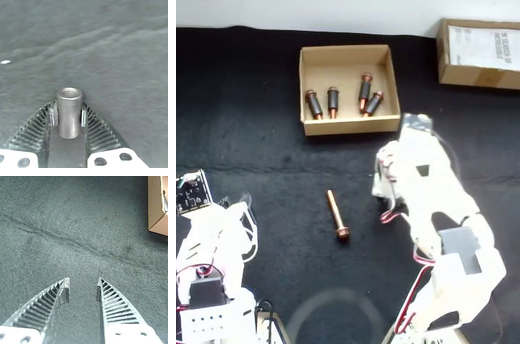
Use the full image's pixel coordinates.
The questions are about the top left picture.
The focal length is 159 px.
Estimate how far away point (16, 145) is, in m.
0.086
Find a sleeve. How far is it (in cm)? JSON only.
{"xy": [69, 112], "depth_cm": 11.2}
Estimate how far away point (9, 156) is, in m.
0.075
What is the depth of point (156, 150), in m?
0.146
